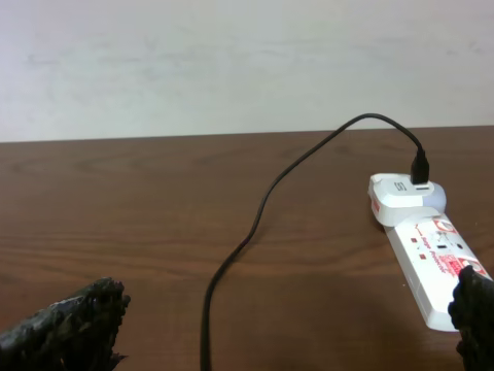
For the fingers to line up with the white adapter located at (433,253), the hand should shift 13.9 centimeters to the right.
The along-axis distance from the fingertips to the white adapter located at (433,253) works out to 17.7 centimeters.
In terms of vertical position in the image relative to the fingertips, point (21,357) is further down.
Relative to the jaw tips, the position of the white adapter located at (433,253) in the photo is higher.
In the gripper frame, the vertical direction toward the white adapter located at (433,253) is down.
